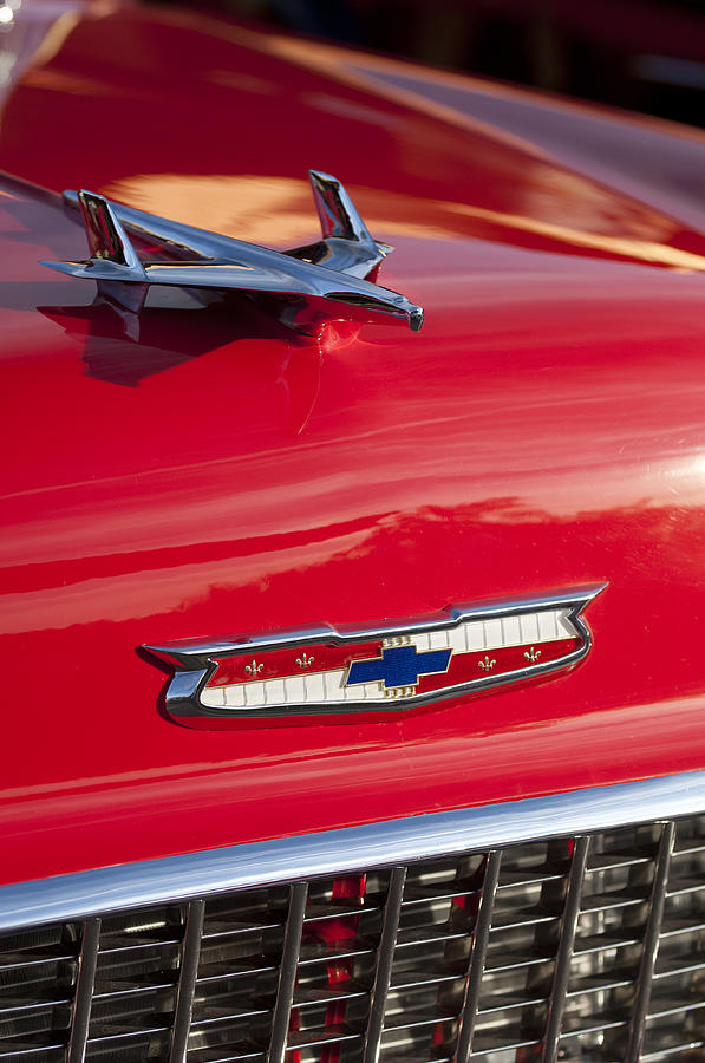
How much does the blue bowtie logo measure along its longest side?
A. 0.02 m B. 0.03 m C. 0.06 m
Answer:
C
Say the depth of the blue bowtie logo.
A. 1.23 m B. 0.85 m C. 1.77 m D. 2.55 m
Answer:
A
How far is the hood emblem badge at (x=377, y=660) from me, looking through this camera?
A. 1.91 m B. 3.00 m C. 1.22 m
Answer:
C
